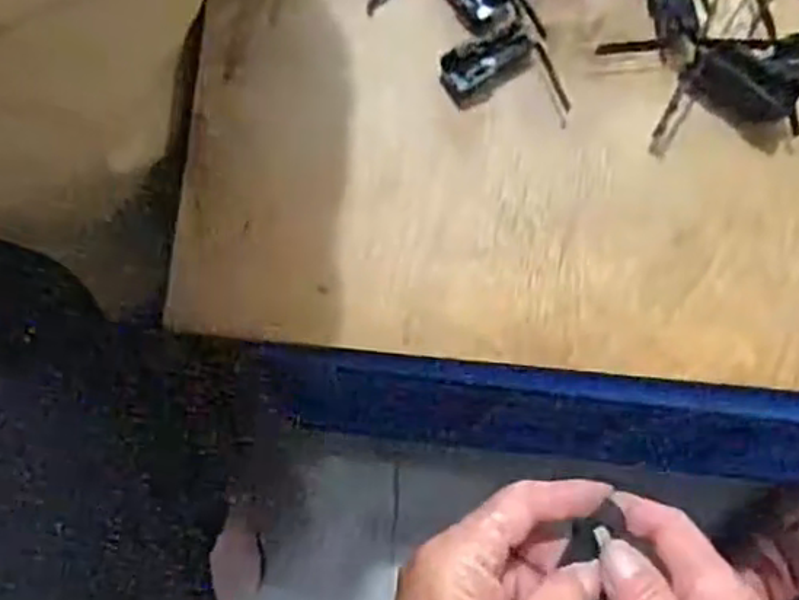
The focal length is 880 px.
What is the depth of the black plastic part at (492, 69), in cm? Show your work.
Opposite edges: (443, 89), (528, 35)
Physical size ≈ 4.9 cm
Apparent size = √((528 − 443)² + (89 − 35)²) = 101 px
Depth = focal length × physical size ÷ apparent size = 880 × 4.9 ÷ 101 = 42.7 cm
